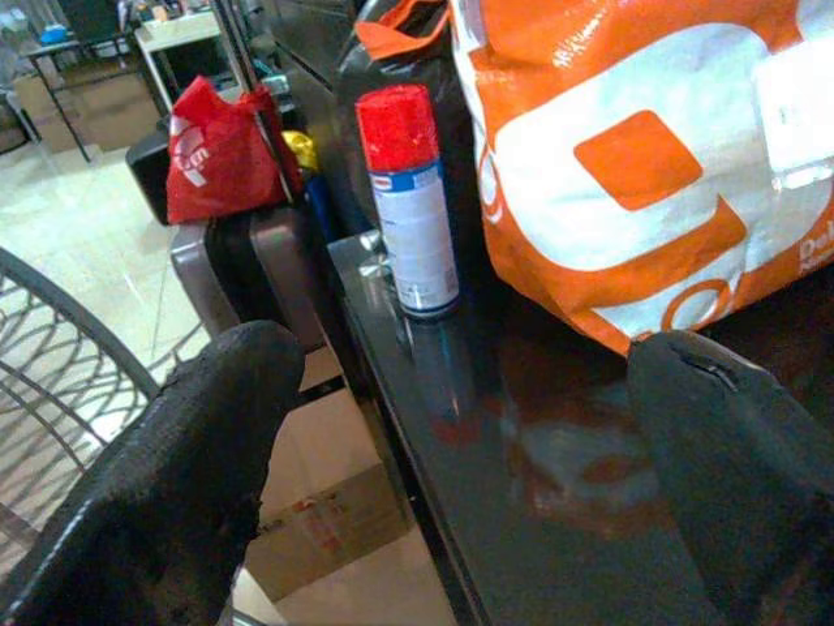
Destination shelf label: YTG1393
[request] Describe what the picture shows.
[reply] Two black gripper fingers reach toward a glossy dark surface holding a red-capped spray can and an orange and white bag, with a suitcase, a red bag and cardboard boxes on the left.
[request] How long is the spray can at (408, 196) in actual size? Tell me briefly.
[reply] I make the spray can at (408, 196) about 201 mm.
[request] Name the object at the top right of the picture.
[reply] It is a big orange and white bag with a shiny surface.
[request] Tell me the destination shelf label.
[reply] YTG1393
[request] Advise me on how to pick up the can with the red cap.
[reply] Grip it gently around the middle of its body, keeping it upright and not squeezing the cap.
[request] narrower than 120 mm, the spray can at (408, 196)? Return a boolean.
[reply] True
